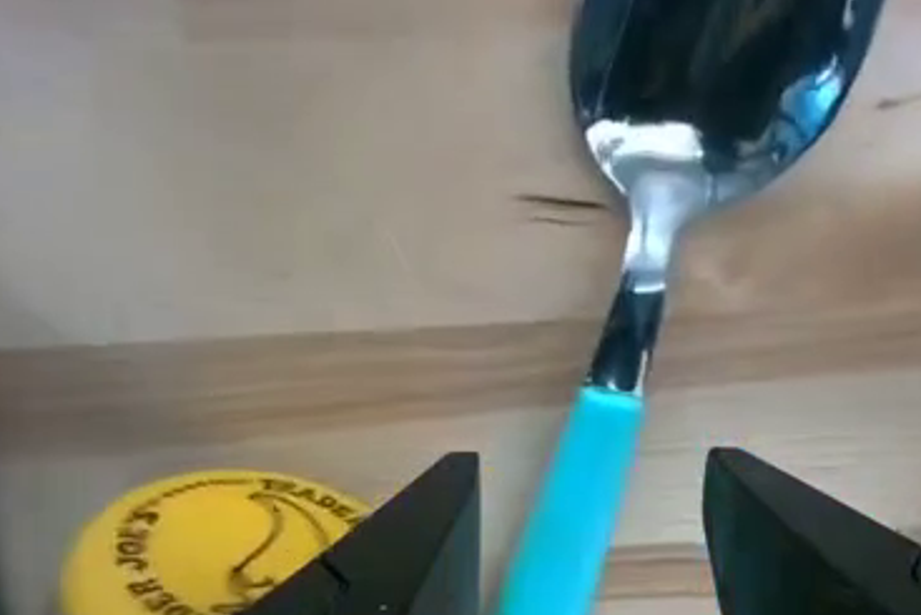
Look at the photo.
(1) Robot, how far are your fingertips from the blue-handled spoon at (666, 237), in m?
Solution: 0.041 m
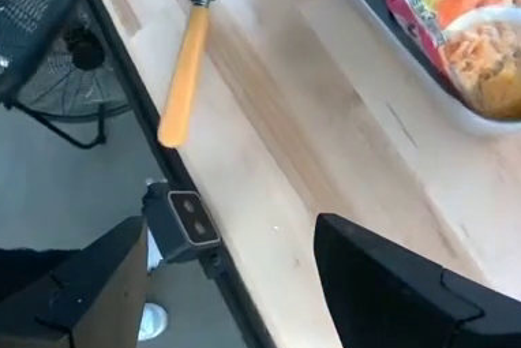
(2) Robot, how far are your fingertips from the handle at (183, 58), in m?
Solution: 0.202 m
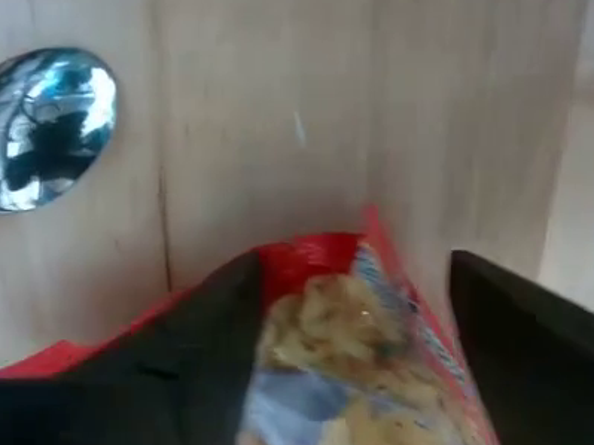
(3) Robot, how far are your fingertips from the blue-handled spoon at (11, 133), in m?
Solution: 0.084 m
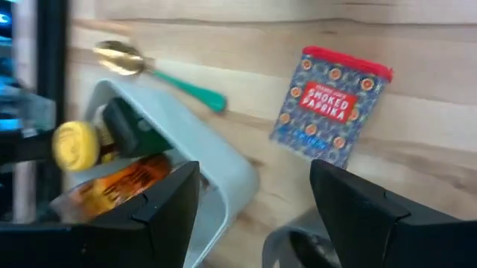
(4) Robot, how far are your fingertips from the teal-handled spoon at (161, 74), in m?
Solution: 0.247 m
